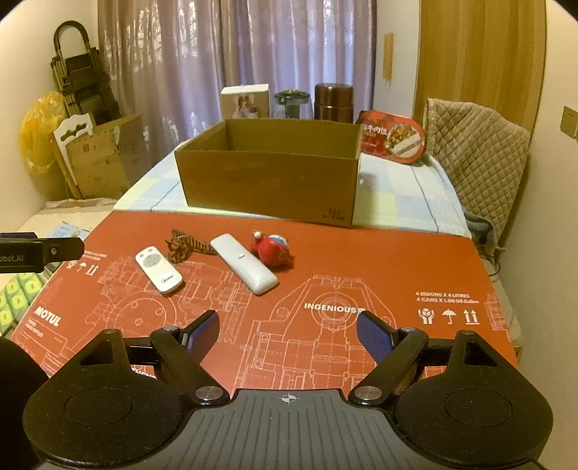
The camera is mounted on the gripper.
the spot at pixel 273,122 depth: 57 centimetres
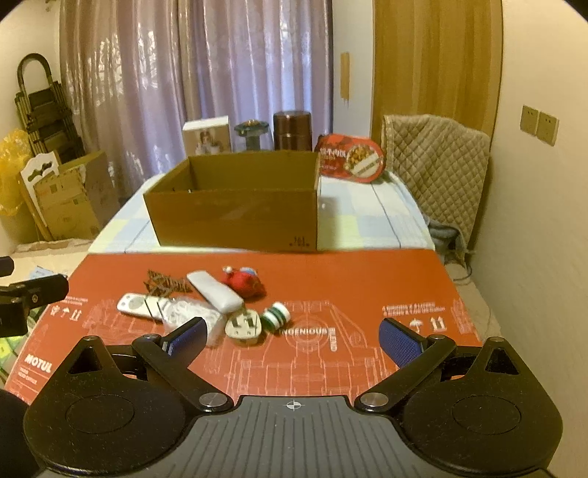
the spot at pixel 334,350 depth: 34 centimetres
